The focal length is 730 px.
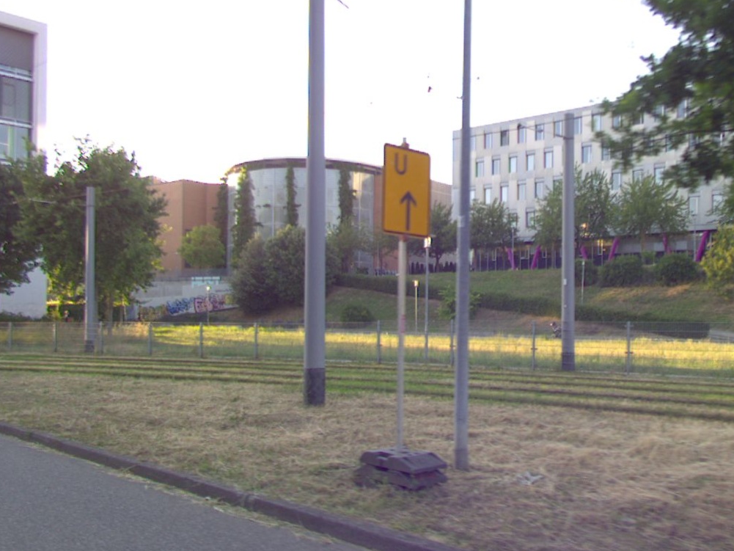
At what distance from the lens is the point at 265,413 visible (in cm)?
1098

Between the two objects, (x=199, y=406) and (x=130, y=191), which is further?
(x=130, y=191)

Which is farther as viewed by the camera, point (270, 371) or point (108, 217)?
point (108, 217)

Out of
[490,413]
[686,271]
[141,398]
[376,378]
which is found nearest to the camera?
[490,413]

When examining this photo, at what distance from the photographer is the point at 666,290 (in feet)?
191

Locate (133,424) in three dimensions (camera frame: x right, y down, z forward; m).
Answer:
(-3.06, 1.94, 10.09)

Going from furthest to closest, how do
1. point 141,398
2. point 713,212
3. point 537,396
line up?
point 713,212
point 141,398
point 537,396

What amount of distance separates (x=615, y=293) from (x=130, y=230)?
40646mm

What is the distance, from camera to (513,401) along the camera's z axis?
37.1 ft

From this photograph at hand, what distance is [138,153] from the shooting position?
44630 millimetres

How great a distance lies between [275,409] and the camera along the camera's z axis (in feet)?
37.1

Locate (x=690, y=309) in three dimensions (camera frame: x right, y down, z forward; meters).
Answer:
(24.75, 2.45, 53.44)

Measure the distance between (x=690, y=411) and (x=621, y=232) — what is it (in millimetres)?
63488

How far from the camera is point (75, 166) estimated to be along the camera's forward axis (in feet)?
121

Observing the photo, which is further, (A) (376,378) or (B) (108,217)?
(B) (108,217)

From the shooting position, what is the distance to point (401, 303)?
74884 millimetres

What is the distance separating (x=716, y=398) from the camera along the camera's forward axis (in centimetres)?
1131

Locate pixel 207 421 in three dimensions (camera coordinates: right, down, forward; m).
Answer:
(-2.14, 1.95, 10.28)

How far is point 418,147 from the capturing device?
6277 mm

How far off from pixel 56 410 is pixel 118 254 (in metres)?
26.1

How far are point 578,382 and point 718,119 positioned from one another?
1033 centimetres

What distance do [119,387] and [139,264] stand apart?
21.2 meters

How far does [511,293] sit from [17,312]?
4194cm
